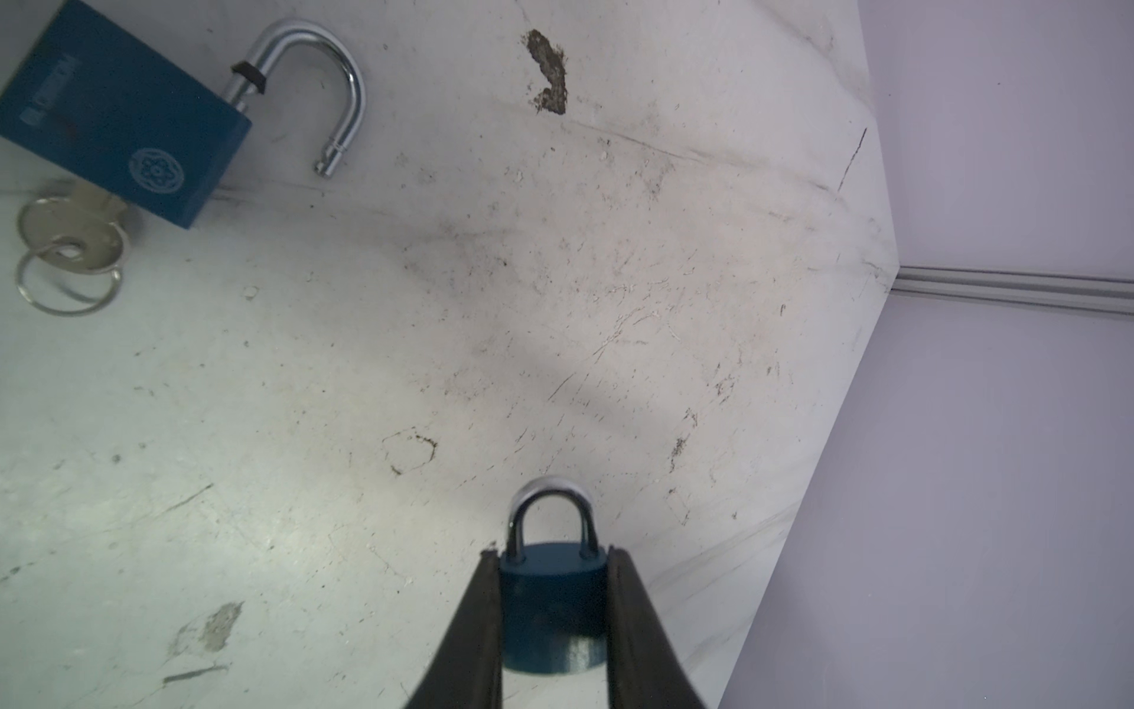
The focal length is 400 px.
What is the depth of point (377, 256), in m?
0.15
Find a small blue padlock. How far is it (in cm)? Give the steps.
Position in the image: (553, 574)
Edges: (499, 575), (606, 575)
Span in pixels = 606 − 499 = 107 px
Actual span ≈ 2.2 cm
Depth = focal length × actual span ÷ span in pixels = 400 × 2.2 ÷ 107 = 8.2 cm
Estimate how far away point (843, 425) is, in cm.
58.8
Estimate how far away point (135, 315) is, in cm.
11.6
